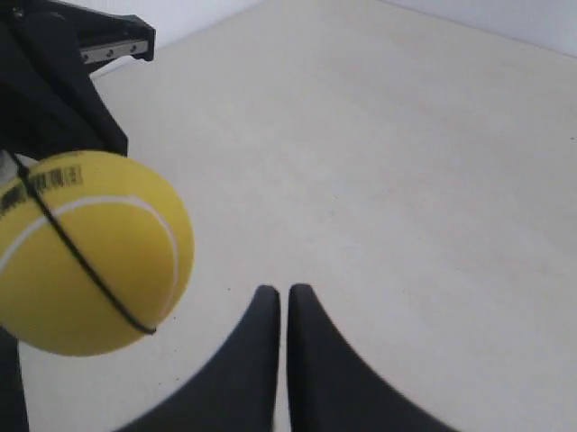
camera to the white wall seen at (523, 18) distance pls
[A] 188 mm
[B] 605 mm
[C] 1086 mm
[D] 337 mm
B
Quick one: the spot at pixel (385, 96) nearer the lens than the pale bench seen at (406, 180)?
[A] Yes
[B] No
B
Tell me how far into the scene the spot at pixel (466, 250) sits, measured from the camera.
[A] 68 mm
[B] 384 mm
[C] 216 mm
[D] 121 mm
B
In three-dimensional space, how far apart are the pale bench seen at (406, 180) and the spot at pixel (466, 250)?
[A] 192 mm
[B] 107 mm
B
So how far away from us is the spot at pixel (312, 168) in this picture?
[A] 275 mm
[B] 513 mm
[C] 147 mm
B
